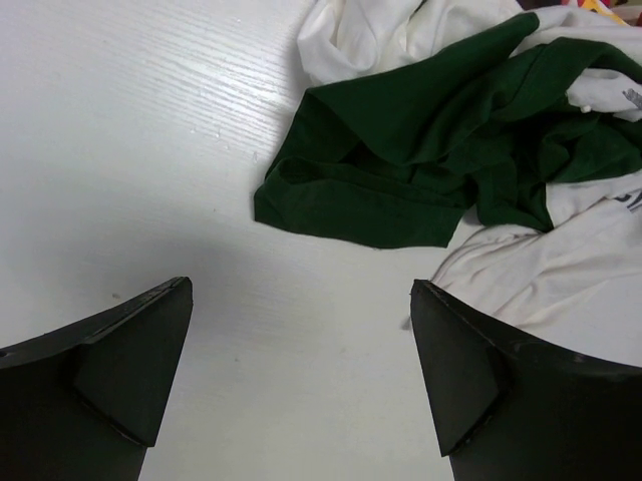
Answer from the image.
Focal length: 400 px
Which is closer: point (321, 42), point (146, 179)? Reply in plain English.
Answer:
Looks like point (321, 42).
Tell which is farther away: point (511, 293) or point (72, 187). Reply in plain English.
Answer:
I'd go with point (511, 293).
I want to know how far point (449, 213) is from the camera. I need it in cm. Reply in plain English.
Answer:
It's about 33.1 cm away.
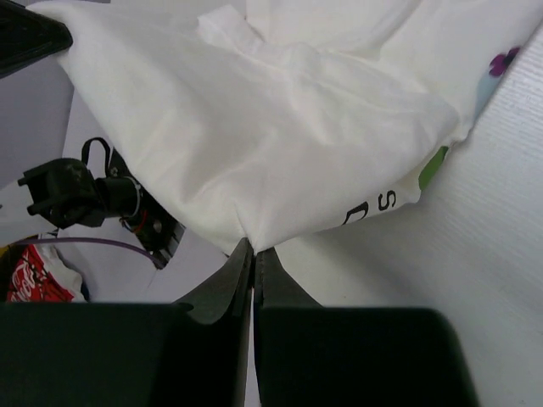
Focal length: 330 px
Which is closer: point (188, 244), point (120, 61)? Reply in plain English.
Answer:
Looks like point (120, 61).
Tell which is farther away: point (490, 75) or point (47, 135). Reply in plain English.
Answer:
I'd go with point (47, 135).
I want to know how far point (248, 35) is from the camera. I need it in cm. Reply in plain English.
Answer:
It's about 30.4 cm away.
